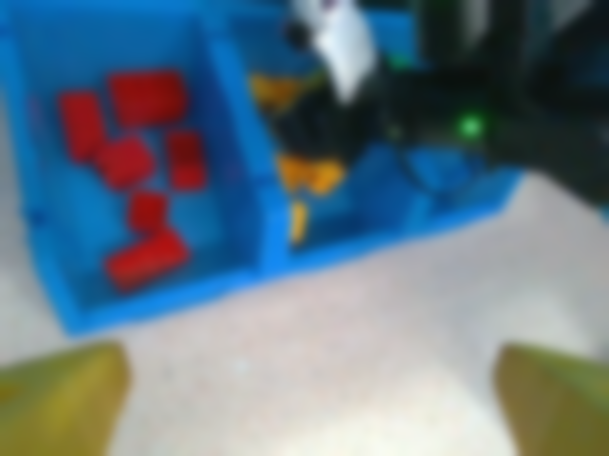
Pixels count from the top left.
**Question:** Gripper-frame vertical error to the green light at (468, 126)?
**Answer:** up by 0.024 meters

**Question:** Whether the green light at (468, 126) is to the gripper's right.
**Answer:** yes

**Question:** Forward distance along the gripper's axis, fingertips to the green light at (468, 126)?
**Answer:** 0.168 meters

